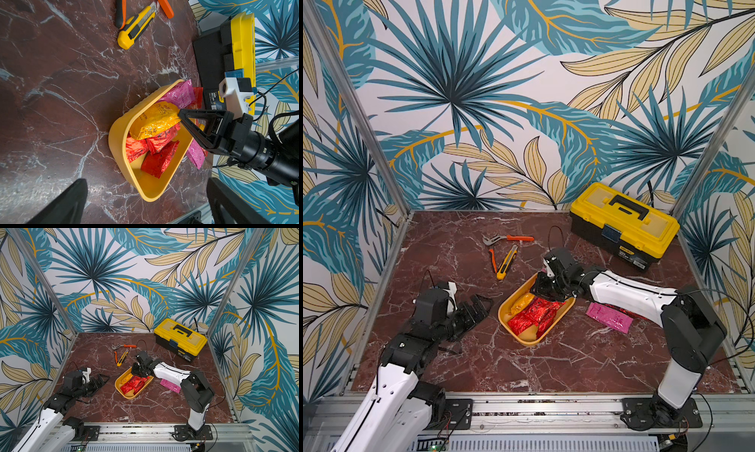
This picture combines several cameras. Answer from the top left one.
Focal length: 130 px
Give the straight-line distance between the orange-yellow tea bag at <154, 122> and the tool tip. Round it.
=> 14 cm
